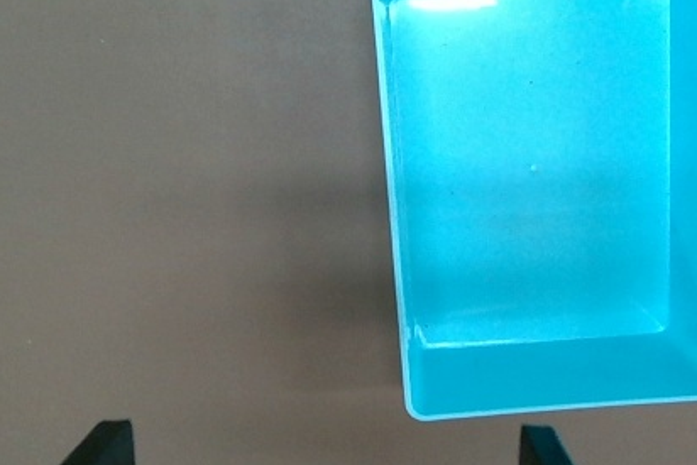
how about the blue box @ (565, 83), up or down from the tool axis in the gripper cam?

up

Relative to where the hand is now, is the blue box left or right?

right

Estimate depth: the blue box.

52.2 cm

